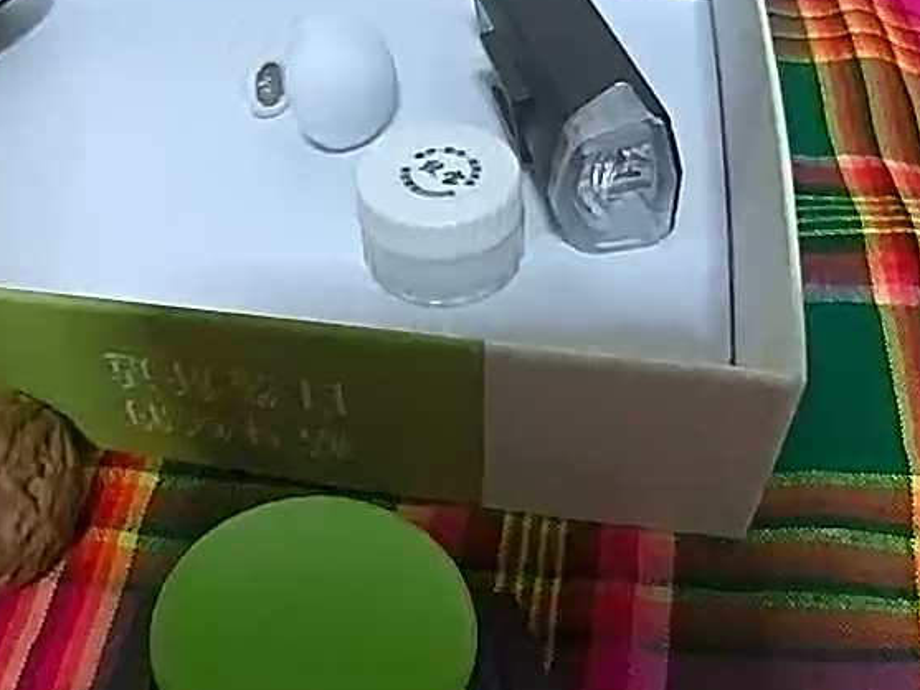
### If the green-capped knob were moved to the other side of the black light, which way would it travel in the picture, left or right?
right

### If something were placed exactly halfway between the black light and the green-capped knob, would it appear to the left of the black light?
yes

### If an ultrasonic sensor beside the lens pinged both, which echo would return first: the green-capped knob or the white jar?
the green-capped knob

### Suppose a lens blur is added that grows stronger with distance from the camera. Which of the green-capped knob or the white jar would be less blurred?
the green-capped knob

